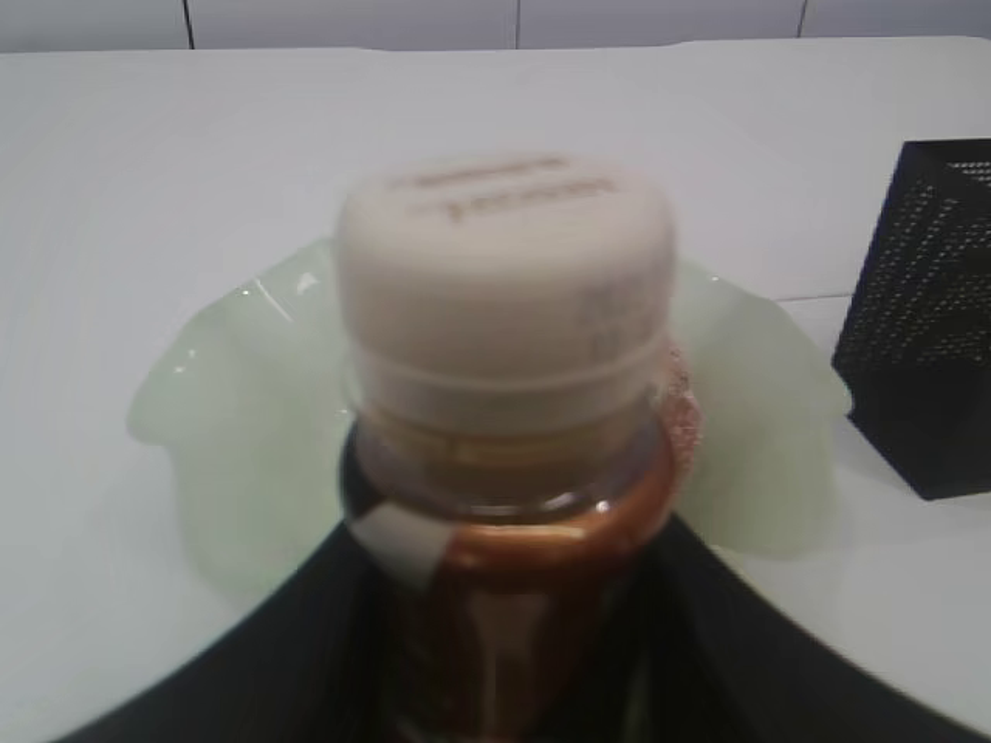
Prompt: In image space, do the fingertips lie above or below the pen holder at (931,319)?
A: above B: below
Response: B

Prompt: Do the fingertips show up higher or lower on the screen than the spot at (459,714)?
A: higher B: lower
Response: A

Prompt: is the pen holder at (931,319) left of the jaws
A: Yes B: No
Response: B

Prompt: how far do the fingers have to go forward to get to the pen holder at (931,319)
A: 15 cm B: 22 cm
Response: A

